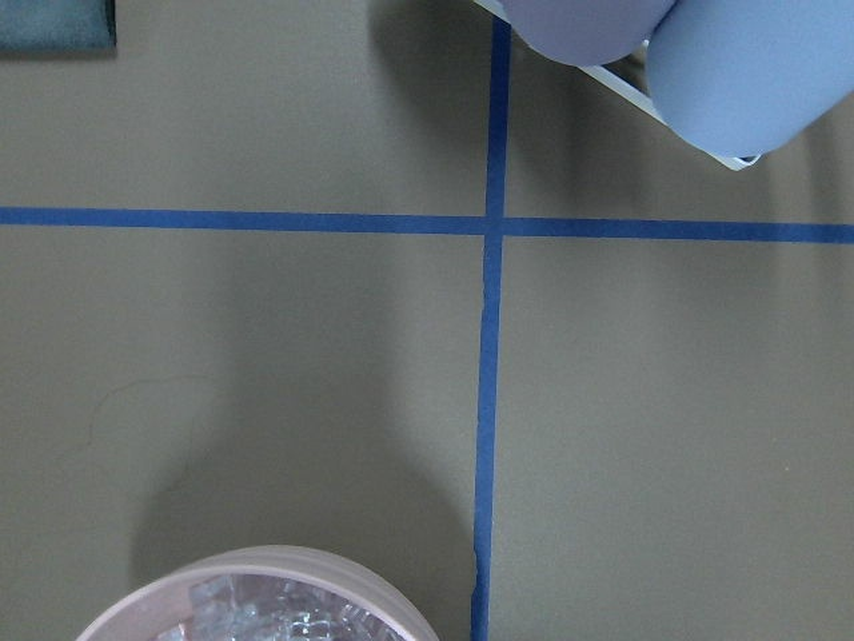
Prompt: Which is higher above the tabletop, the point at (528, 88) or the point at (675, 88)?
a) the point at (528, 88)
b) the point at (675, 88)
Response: b) the point at (675, 88)

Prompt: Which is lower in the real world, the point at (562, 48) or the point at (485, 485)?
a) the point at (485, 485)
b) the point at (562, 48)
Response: a) the point at (485, 485)

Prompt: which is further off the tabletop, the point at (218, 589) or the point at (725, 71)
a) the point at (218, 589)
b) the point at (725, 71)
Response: b) the point at (725, 71)

